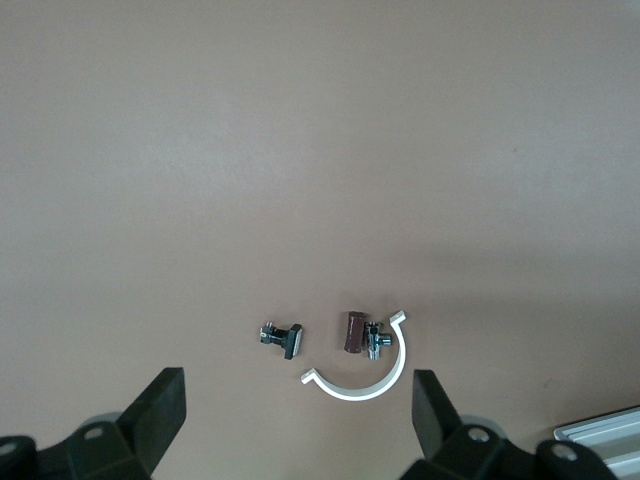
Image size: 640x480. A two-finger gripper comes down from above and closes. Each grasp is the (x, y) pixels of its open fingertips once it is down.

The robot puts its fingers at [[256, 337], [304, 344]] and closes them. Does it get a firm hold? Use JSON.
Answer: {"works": true}

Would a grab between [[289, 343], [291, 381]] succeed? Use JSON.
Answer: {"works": false, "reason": "finger_hits_object"}

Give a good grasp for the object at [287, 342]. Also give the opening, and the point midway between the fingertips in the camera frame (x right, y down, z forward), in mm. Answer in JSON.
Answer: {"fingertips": [[281, 322], [281, 359]], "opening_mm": 63, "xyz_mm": [-68, 158, 633]}

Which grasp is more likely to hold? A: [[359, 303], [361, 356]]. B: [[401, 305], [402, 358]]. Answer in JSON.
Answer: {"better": "A", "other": "misses"}

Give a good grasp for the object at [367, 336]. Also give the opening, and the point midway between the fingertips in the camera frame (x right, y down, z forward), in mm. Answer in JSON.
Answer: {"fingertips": [[343, 315], [383, 352]], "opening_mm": 90, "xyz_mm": [66, 145, 628]}

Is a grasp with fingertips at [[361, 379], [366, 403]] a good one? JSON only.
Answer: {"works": true}

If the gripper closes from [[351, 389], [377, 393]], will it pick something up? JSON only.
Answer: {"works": false, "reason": "finger_hits_object"}

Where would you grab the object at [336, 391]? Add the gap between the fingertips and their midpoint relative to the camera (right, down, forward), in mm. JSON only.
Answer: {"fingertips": [[376, 375], [390, 390]], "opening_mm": 36, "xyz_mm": [99, 229, 638]}

